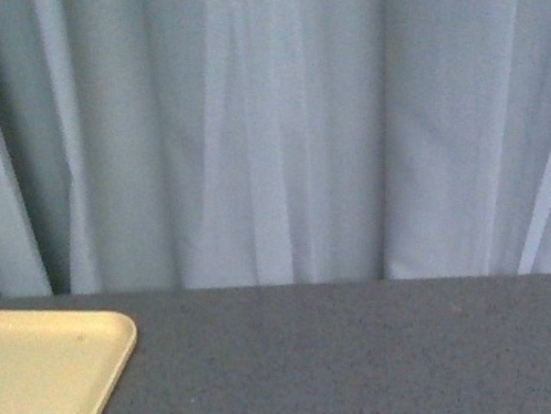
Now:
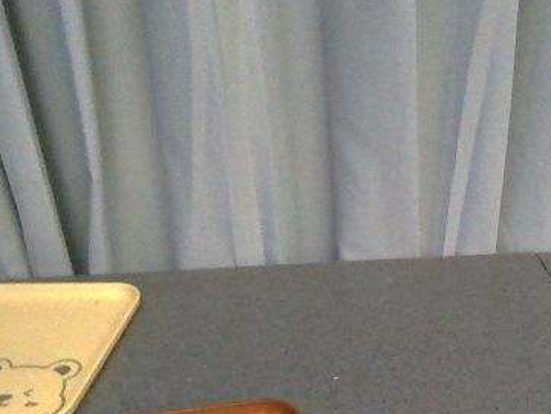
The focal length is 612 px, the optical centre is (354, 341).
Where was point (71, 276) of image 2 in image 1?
[47, 297]
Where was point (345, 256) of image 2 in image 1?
[394, 273]
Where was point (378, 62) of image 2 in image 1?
[461, 24]
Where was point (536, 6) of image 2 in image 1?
out of view
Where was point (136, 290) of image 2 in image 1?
[132, 323]
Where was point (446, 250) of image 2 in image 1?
[521, 267]
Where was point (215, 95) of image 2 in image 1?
[236, 68]
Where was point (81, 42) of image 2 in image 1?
out of view
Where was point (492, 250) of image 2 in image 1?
out of view
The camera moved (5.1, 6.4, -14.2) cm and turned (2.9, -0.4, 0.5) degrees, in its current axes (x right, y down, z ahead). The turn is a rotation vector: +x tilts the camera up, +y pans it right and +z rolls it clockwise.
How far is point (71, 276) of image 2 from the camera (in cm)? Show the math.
Match in image 1: (47, 297)
Lens distortion: small
Corrected for the turn = (47, 297) rotated by (-2.9, 0.4, -0.5) degrees = (53, 331)
Parallax in y = 331 - 276 = 55 px
Pixels from centre = 331 - 341 = -10 px
Depth = (focal length * move down - pixels from centre * move ahead) / parallax = (612 * 6.4 - (-10) * (-14.2)) / 55 = (3916.8 - 142) / 55 = 3774.8 / 55 = 68.6 cm
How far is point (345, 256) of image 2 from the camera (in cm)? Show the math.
Match in image 1: (394, 273)
Lens distortion: small
Corrected for the turn = (394, 273) rotated by (-2.9, 0.4, -0.5) degrees = (398, 304)
Parallax in x = 398 - 345 = 53 px
Pixels from centre = 398 - 354 = 44 px
Depth = (focal length * move right - pixels from centre * move ahead) / parallax = (612 * 5.1 - 44 * (-14.2)) / 53 = (3121.2 - (-624.8)) / 53 = 3746 / 53 = 70.7 cm
